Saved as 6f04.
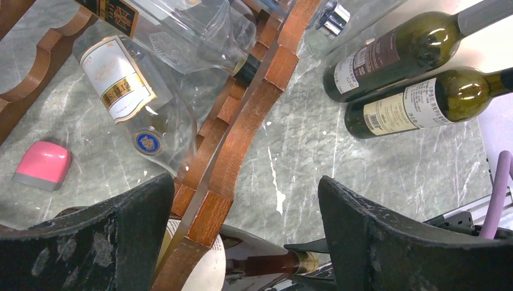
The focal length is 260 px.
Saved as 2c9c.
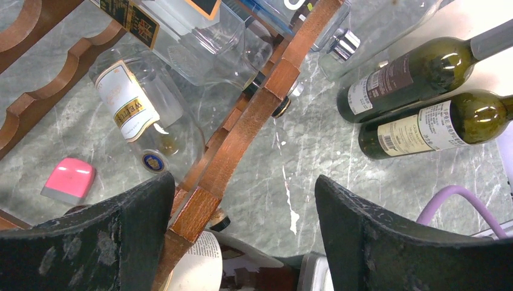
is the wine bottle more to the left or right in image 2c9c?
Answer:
right
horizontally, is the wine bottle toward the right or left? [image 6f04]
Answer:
right
